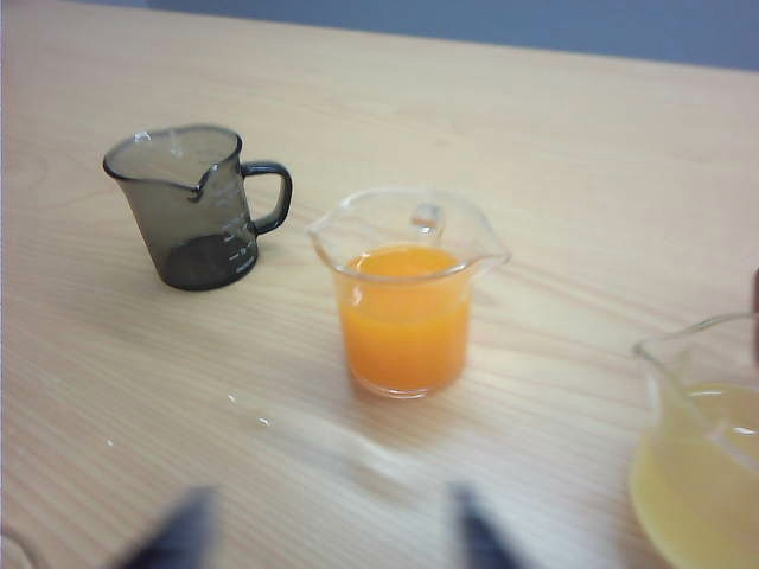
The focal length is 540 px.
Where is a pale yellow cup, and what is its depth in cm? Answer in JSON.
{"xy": [701, 439], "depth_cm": 17.3}
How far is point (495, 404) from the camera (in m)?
0.201
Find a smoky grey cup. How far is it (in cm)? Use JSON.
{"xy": [195, 208], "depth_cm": 23.0}
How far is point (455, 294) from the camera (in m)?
0.179
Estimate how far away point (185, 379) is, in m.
0.216
